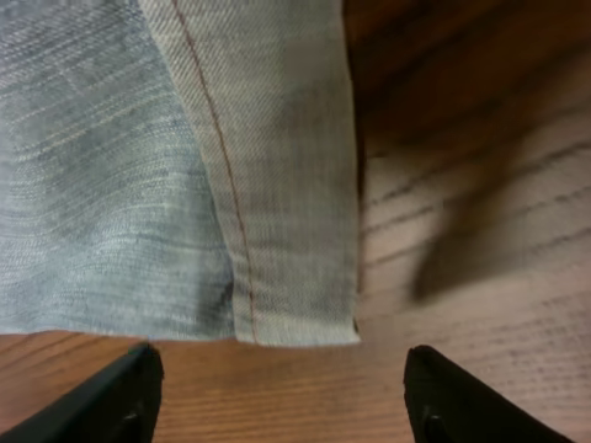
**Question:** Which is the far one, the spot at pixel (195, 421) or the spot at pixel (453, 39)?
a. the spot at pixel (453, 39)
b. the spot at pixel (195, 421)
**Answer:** b. the spot at pixel (195, 421)

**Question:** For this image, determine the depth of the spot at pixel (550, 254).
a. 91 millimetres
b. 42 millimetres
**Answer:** a. 91 millimetres

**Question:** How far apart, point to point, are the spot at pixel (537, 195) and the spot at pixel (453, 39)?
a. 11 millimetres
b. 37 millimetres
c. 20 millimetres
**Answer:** b. 37 millimetres

